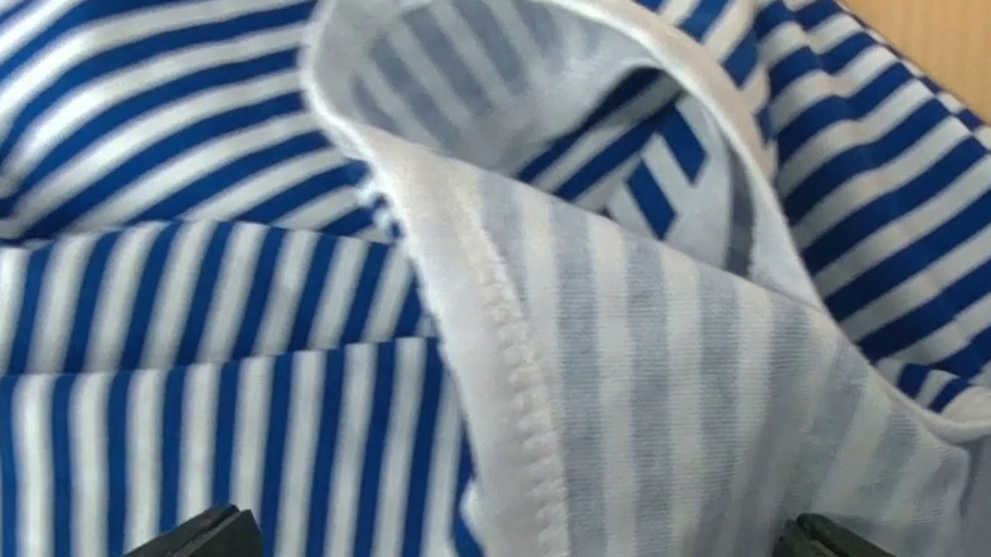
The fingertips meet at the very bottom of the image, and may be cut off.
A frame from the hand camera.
Taken left-right from the claw, the white garment at 682,412 is located 23 mm to the right.
From the lens, the white garment at 682,412 is about 127 mm away.
